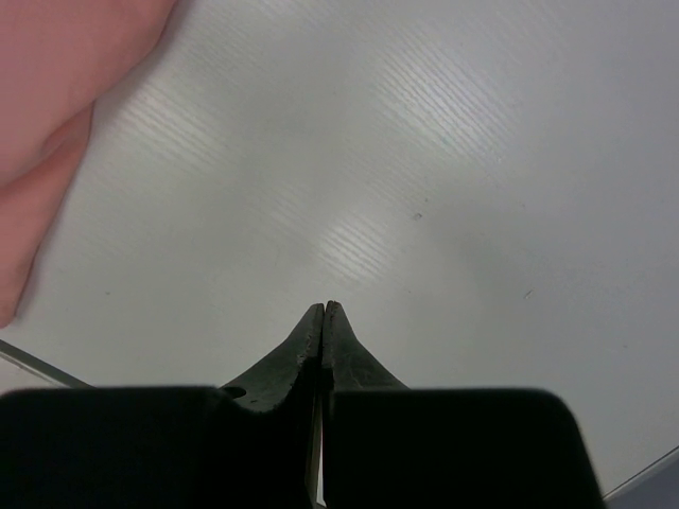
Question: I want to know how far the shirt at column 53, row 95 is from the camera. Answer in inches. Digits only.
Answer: 7.9

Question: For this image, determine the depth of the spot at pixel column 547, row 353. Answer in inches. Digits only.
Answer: 11.2

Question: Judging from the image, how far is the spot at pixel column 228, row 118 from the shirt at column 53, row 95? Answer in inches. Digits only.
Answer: 3.2

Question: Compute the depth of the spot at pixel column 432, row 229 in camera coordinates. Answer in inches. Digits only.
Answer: 9.8

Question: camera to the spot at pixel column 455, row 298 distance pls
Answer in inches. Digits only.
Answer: 10.5

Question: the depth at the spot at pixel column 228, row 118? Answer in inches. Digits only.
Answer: 8.8

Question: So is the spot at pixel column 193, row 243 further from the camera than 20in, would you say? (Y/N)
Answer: N

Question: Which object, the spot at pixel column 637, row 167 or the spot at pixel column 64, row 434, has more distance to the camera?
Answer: spot at pixel column 637, row 167

